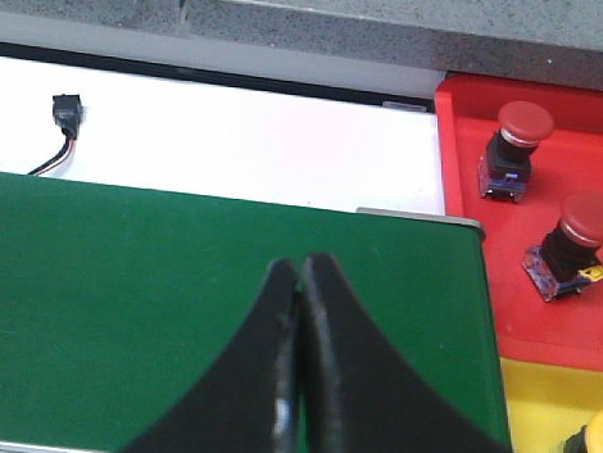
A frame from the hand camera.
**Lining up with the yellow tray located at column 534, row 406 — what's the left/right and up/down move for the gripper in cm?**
13.5 cm to the right and 21.2 cm down

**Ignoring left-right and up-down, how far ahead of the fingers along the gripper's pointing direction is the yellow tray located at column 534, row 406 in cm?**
20.1 cm

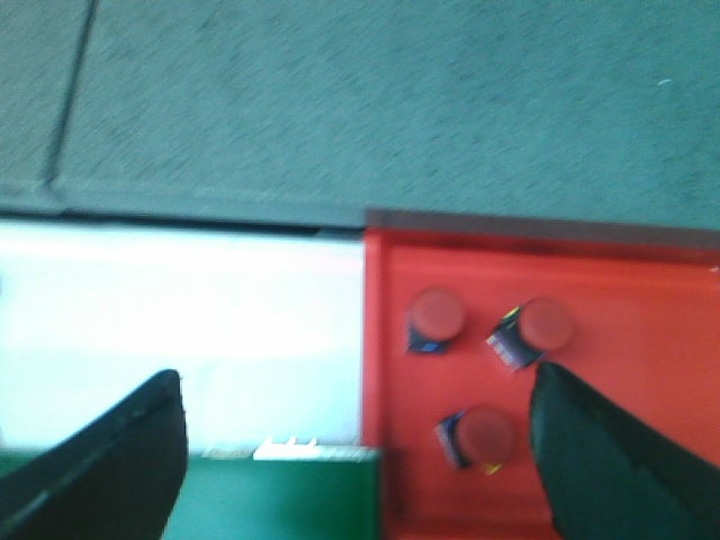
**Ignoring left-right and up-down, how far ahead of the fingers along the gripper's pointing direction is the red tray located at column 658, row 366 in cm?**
29.2 cm

